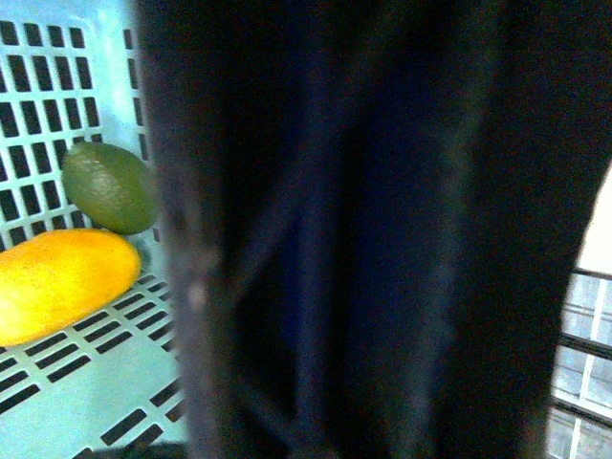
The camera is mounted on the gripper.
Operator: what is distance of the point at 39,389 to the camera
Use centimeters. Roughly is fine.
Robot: About 24 cm
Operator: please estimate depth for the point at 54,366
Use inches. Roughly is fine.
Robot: About 10 in
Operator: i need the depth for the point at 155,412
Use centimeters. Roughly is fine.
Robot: About 23 cm
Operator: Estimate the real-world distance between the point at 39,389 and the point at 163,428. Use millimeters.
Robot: About 89 mm
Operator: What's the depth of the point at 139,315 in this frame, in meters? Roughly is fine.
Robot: About 0.30 m
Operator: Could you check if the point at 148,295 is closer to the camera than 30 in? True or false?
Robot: True
